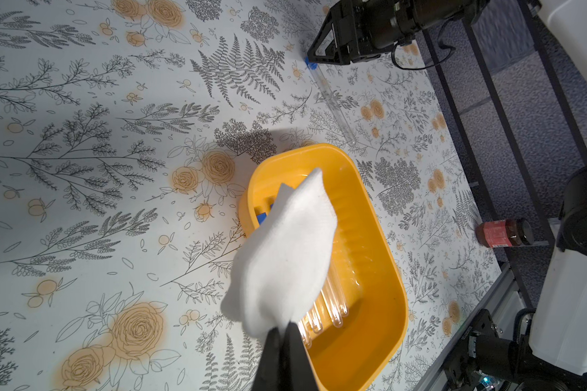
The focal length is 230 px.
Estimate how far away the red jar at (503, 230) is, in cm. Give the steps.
Physical size ≈ 5.5 cm
Edge pixels: (502, 220), (505, 246)
Size in pixels = sqrt((505 - 502)^2 + (246 - 220)^2) = 26 px
Depth = focal length * physical size / size in pixels = 230 * 5.5 / 26 = 48.7 cm
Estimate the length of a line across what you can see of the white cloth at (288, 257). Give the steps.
Physical size ≈ 6.9 cm
Edge pixels: (243, 327), (328, 196)
Size in pixels = sqrt((328 - 243)^2 + (327 - 196)^2) = 156 px
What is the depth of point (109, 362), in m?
0.192
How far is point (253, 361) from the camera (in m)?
0.248
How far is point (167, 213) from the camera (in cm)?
23.8
